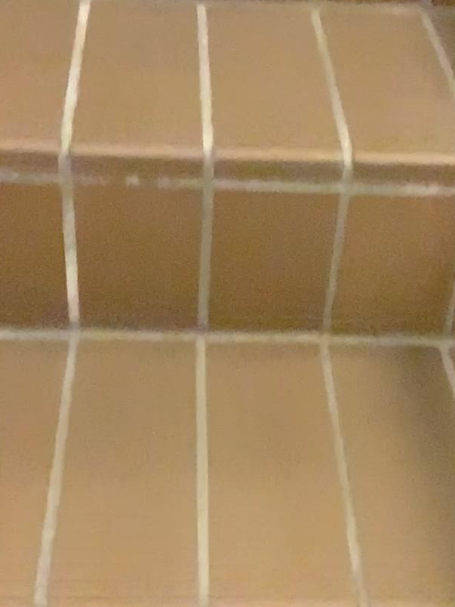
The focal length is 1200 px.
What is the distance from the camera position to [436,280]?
0.97m

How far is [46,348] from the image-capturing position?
0.98 meters

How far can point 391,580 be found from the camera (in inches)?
31.2

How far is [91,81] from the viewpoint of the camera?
98 cm

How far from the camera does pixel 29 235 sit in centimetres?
93

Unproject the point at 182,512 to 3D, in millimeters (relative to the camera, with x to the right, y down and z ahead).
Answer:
(-32, 146, 837)

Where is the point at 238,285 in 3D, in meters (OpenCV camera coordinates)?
(0.01, -0.01, 0.97)

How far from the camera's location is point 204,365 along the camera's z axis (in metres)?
0.98

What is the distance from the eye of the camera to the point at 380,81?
1.01 meters

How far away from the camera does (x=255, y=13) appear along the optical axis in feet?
3.62

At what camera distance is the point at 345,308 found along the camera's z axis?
100 centimetres
